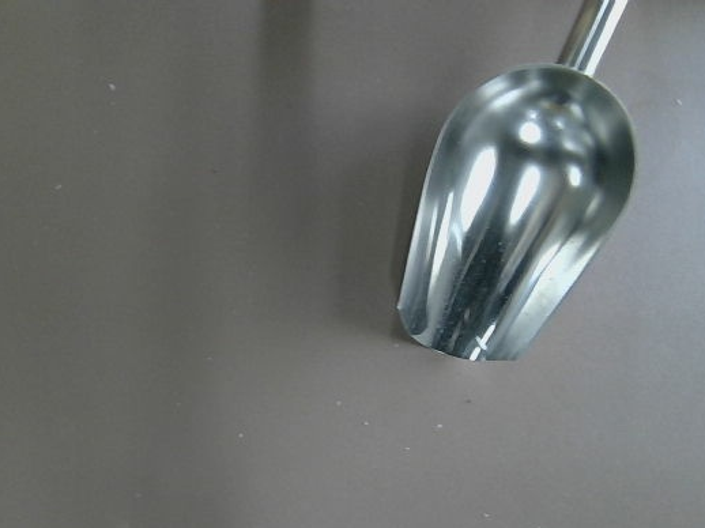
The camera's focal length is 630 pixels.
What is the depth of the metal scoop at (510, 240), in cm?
30.0
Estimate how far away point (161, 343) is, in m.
0.33
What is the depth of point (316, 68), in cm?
32.5
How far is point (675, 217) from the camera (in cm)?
34.6
